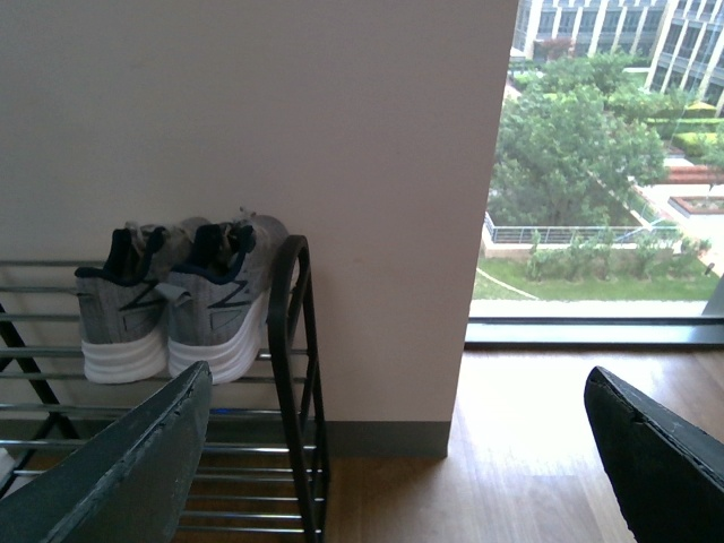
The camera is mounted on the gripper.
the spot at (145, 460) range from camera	2.9 in.
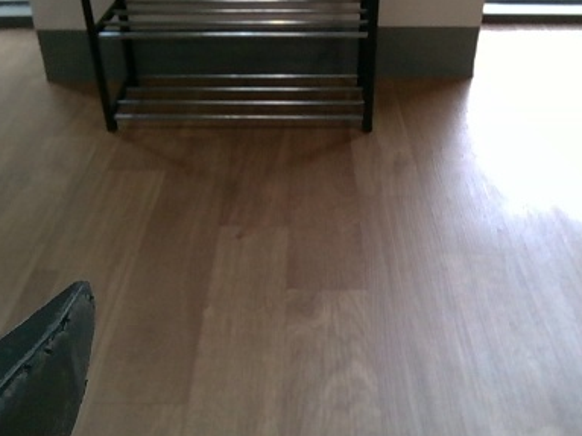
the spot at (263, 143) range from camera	44.2 in.
